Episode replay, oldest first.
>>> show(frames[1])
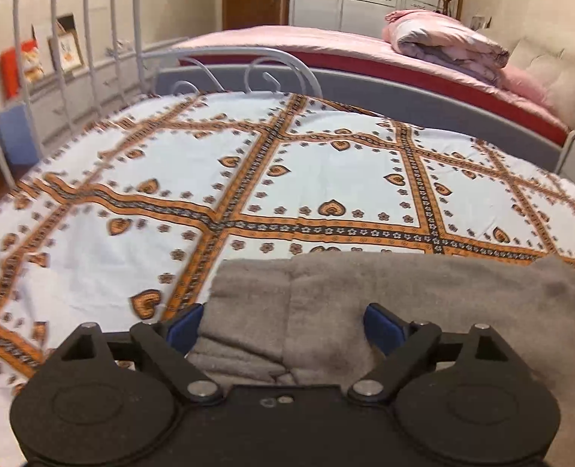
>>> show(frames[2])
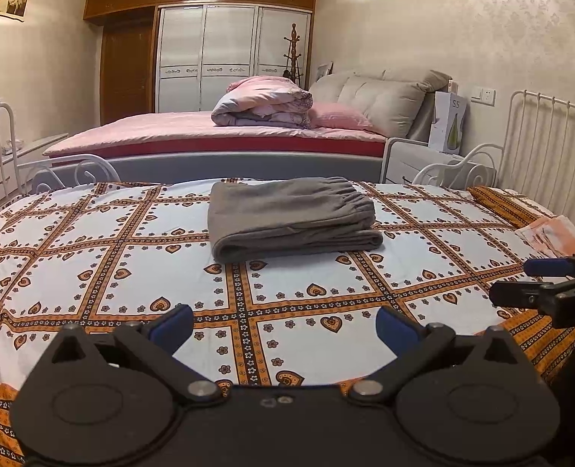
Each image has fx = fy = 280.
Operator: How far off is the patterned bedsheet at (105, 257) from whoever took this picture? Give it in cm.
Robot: Around 38.3 cm.
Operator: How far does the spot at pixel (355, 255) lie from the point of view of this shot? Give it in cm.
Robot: Close to 45.9 cm.
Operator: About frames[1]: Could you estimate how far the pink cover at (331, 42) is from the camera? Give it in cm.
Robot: 97.9 cm, roughly.
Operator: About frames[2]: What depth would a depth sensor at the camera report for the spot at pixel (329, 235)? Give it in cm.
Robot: Its depth is about 44.4 cm.
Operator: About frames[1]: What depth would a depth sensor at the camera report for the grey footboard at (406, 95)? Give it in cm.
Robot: Roughly 87.5 cm.
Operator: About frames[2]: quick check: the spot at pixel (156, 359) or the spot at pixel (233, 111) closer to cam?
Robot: The spot at pixel (156, 359).
